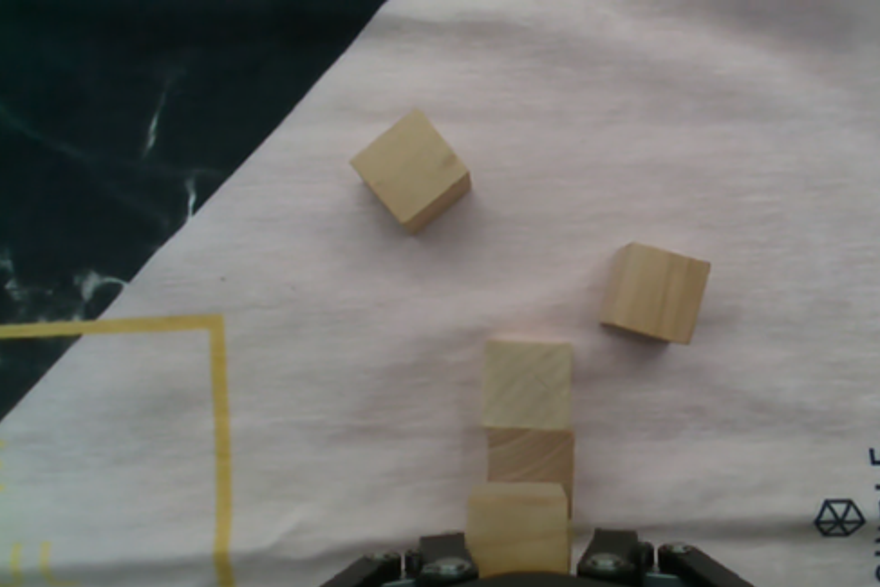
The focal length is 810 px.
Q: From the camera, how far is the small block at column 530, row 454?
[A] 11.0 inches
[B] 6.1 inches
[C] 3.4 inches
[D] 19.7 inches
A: A
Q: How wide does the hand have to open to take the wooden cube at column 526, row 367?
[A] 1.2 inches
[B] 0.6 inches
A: A
